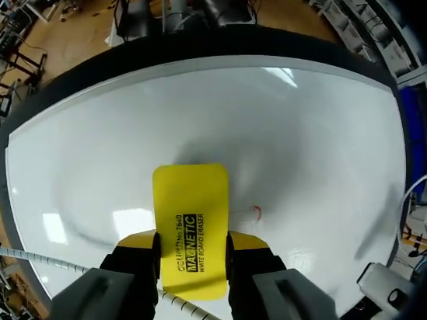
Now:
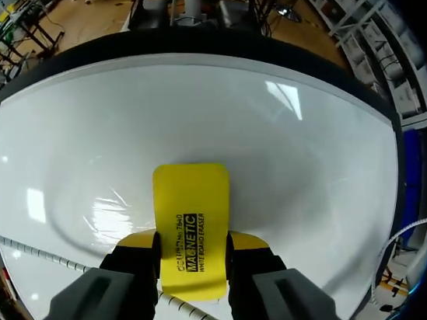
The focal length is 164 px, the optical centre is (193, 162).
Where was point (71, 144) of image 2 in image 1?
[139, 162]
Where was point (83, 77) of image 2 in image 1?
[129, 87]
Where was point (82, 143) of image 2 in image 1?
[155, 159]
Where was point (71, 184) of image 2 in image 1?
[152, 204]
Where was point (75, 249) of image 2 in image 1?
hidden
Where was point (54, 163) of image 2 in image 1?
[120, 187]
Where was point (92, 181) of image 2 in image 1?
hidden
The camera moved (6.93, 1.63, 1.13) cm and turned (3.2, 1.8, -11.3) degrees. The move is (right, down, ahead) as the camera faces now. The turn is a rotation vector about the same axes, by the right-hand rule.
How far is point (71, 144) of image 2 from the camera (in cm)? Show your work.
Match in image 1: (139, 162)
Lens distortion: too large to triangulate
Estimated depth ~ 13.0 cm
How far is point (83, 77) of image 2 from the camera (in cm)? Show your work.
Match in image 1: (129, 87)
Lens distortion: too large to triangulate
Estimated depth ~ 13.5 cm
